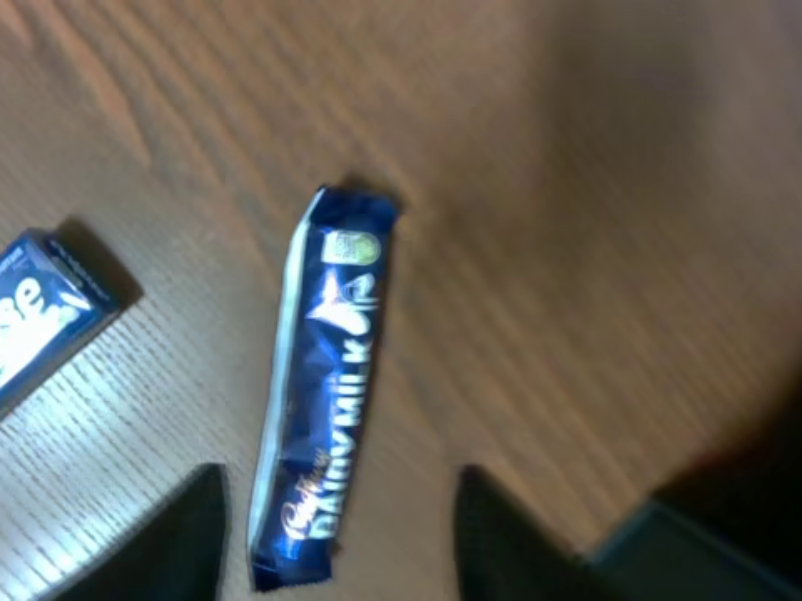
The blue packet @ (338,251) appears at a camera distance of 18.5 cm.
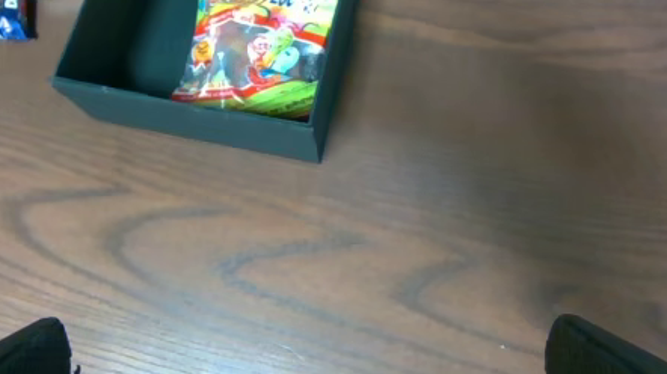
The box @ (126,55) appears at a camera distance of 44.1 cm.
